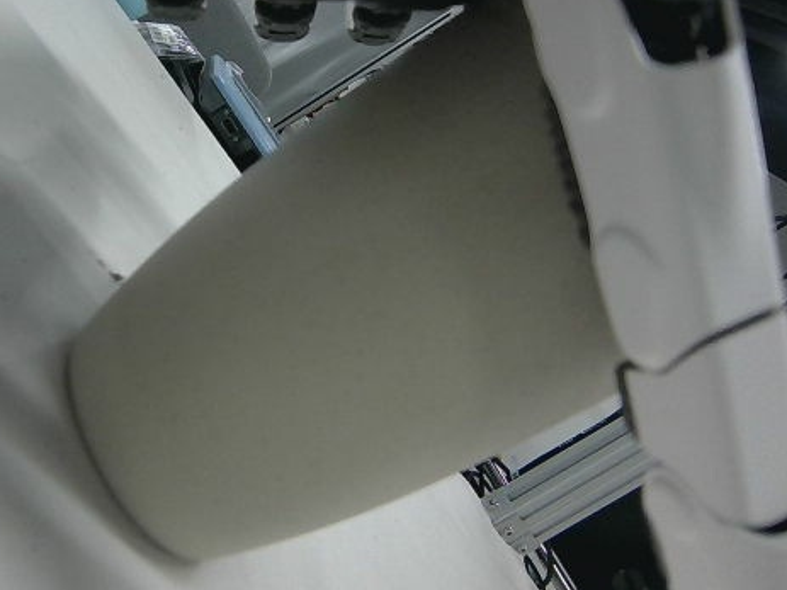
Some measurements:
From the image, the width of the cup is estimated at 59 mm.
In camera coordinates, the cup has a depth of 114 mm.
